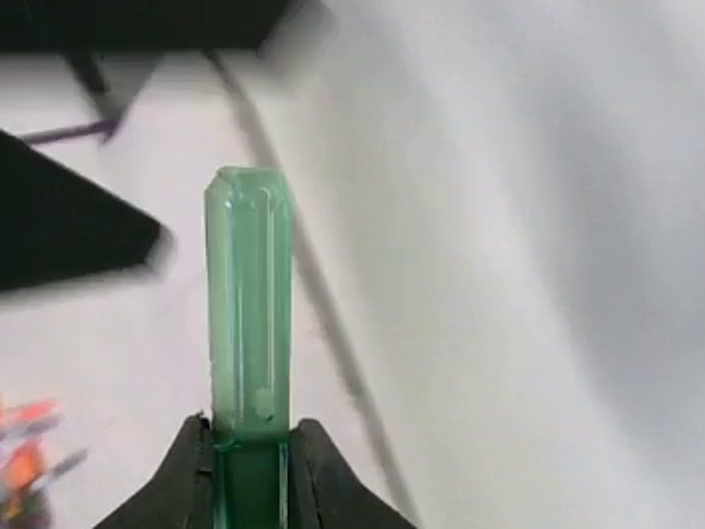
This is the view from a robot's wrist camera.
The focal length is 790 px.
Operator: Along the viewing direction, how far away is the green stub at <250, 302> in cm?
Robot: Roughly 13.0 cm.
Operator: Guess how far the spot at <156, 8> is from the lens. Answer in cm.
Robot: Roughly 9.5 cm.
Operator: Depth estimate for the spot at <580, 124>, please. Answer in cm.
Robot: Roughly 30.1 cm.
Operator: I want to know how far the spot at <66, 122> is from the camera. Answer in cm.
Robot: Roughly 55.7 cm.
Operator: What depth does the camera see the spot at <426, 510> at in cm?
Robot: Roughly 36.2 cm.
